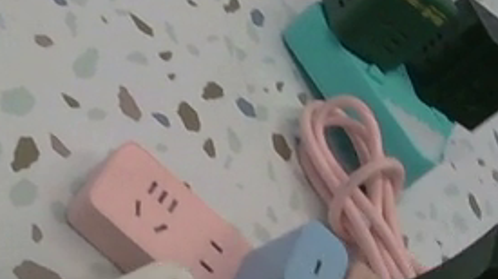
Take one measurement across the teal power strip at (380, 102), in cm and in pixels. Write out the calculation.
True size ≈ 13.0 cm
Edge pixels: (296, 18), (439, 160)
Apparent size = √((439 - 296)² + (160 - 18)²) = 202 px
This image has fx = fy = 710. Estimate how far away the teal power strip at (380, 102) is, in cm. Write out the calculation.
Distance = focal length · true size / apparent size = 710 · 13.0 / 202 = 45.7 cm
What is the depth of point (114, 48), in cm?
38.8
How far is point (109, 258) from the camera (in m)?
0.327
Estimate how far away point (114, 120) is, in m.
0.366
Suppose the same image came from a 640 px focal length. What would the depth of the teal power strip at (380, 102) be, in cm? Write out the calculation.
Distance = focal length · true size / apparent size = 640 · 13.0 / 202 = 41.2 cm
